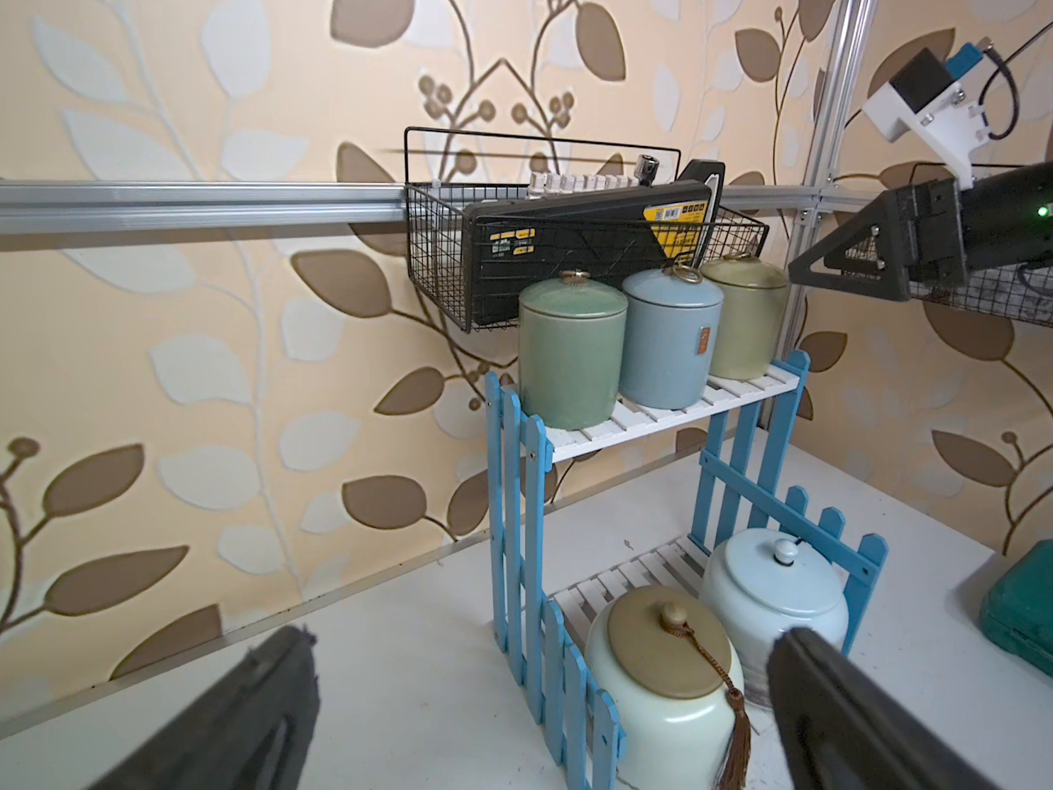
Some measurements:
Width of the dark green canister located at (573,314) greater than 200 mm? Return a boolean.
false

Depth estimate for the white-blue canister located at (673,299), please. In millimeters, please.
352

